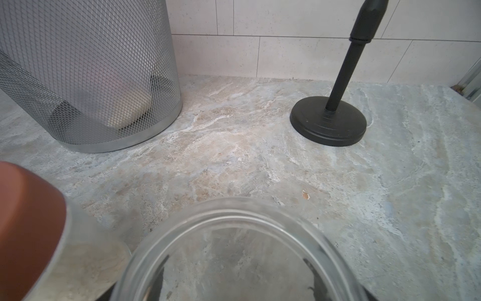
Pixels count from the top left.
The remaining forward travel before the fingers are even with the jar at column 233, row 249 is 40 mm.
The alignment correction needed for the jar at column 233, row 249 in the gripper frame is 1 mm to the left and 48 mm down.
